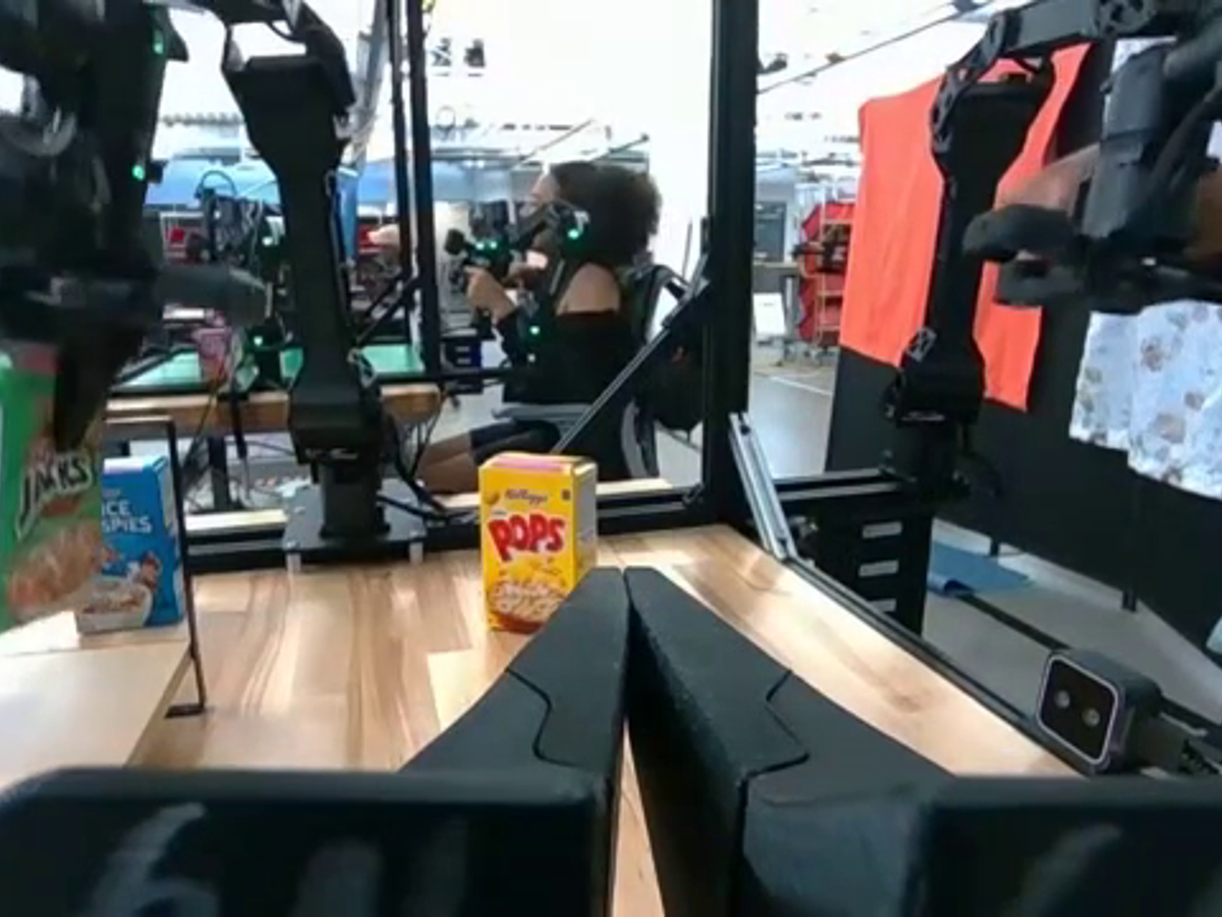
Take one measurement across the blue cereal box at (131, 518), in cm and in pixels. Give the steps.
Actual span ~ 10.3 cm
Edge pixels: (131, 457), (131, 625)
Apparent span = 625 - 457 = 168 px
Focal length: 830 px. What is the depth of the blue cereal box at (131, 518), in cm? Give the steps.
Distance = focal length * actual span / apparent span = 830 * 10.3 / 168 = 50.9 cm
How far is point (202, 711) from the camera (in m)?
0.503
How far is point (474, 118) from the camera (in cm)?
434.4
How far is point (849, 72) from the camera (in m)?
4.263
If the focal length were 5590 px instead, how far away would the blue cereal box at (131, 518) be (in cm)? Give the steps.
Distance = focal length * actual span / apparent span = 5590 * 10.3 / 168 = 342.7 cm
